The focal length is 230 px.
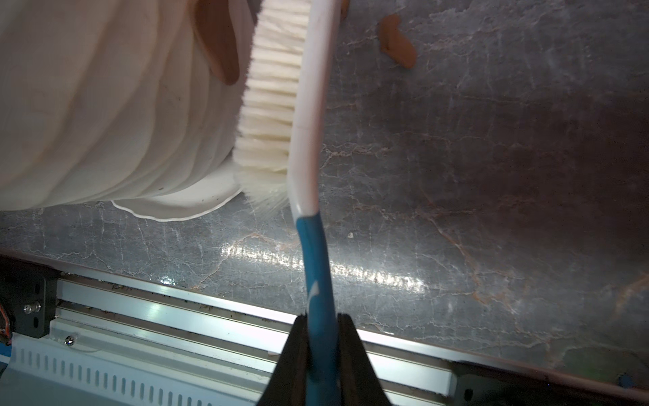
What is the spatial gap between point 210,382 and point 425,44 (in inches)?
13.78

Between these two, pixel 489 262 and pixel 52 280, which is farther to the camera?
pixel 52 280

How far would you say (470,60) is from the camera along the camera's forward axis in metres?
0.18

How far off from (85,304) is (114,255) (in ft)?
0.21

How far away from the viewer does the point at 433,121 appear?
0.614 ft

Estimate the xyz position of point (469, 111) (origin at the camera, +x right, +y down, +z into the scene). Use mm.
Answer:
(120, -67, 183)

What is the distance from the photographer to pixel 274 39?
9.3 centimetres

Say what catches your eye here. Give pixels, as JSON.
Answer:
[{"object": "brush", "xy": [309, 105]}]

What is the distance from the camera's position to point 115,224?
9.19 inches

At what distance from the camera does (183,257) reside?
225 mm

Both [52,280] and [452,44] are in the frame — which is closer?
[452,44]

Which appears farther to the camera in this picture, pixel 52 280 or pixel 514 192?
pixel 52 280

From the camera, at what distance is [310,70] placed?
82mm

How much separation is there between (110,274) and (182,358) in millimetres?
112

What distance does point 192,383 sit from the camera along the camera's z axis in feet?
0.75

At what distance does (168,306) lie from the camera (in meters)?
0.23

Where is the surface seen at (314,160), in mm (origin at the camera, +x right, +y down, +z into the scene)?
(-2, -13, 81)

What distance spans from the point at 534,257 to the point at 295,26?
230 mm
